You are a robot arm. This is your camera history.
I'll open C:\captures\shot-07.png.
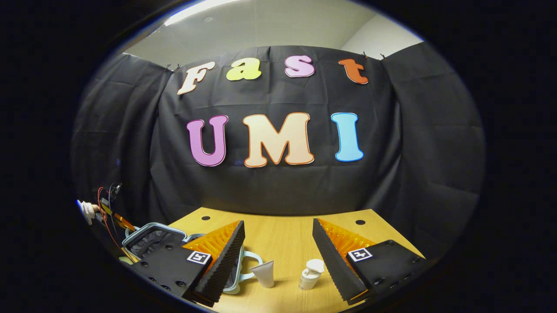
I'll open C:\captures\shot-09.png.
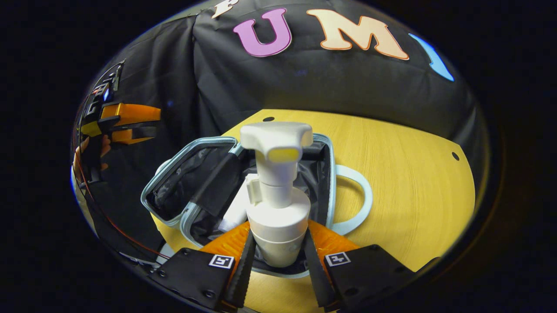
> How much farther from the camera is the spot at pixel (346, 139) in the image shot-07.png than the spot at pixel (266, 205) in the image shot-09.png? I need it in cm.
60.2
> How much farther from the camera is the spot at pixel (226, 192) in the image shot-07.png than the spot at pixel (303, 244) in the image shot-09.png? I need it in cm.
66.0
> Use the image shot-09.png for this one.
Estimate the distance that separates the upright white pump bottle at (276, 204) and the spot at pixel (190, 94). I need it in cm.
86.3
